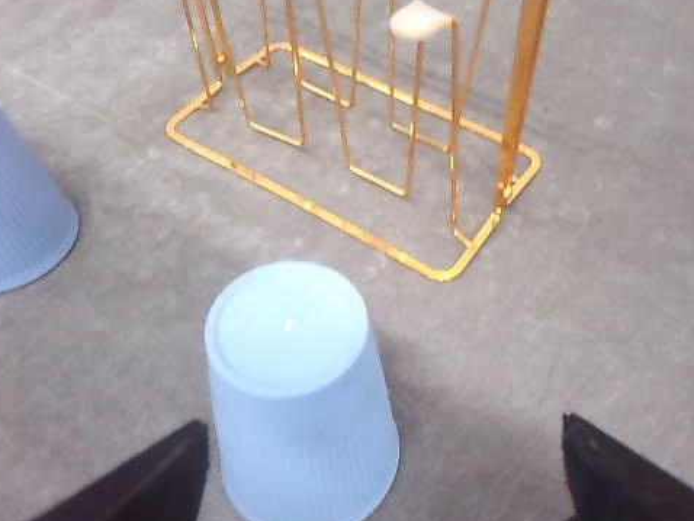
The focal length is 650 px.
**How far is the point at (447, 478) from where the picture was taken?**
11.8 inches

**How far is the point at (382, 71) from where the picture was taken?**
19.6 inches

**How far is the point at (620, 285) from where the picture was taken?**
14.4 inches

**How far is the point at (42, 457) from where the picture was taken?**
12.4 inches

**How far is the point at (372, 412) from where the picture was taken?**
10.0 inches

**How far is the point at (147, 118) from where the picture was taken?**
18.5 inches

